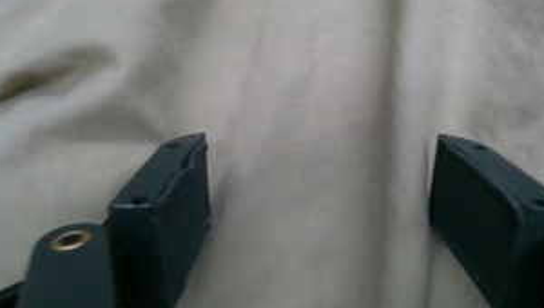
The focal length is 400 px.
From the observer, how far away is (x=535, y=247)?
6.7cm

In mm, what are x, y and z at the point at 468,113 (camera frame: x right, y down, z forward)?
(60, -12, 118)

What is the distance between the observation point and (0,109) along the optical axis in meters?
0.111

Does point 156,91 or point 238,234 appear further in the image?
point 156,91

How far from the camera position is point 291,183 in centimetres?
10.4

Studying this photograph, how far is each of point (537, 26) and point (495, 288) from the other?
0.118 metres

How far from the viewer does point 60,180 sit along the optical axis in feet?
0.325

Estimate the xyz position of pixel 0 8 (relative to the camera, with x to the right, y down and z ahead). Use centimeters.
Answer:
(-9.5, -5.1, 13.8)

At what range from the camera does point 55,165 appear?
0.101 m

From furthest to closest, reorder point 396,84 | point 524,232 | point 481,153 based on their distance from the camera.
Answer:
point 396,84 → point 481,153 → point 524,232

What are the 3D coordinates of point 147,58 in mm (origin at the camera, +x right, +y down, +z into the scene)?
(-39, -30, 123)

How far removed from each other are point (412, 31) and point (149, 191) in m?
0.104

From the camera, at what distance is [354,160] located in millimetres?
108

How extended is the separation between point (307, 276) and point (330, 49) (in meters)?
0.075

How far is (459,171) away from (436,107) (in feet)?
0.118

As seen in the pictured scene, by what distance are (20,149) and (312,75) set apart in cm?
8.3

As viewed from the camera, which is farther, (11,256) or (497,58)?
(497,58)

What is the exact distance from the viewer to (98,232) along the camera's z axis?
6.8 cm

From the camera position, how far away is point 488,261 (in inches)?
2.98

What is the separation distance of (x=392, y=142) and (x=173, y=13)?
0.286 ft

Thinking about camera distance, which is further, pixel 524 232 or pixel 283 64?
pixel 283 64

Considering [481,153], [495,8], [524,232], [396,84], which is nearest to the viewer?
[524,232]

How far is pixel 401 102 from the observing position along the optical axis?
0.373 feet
